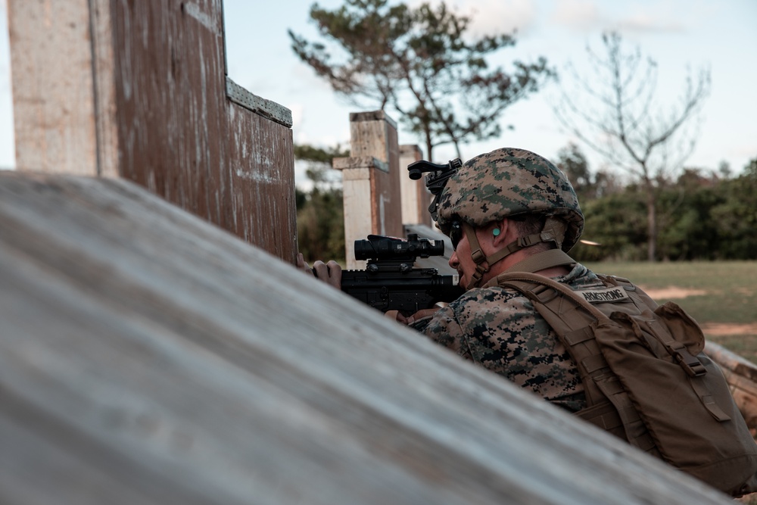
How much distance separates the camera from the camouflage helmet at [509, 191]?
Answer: 223.2 centimetres.
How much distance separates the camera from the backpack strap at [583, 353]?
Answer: 194.2 centimetres.
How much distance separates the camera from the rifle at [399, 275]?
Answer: 227.3 centimetres.
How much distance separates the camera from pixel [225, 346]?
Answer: 116.1 centimetres.
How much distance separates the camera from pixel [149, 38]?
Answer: 155.2 centimetres.
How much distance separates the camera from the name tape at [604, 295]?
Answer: 206.7 centimetres.
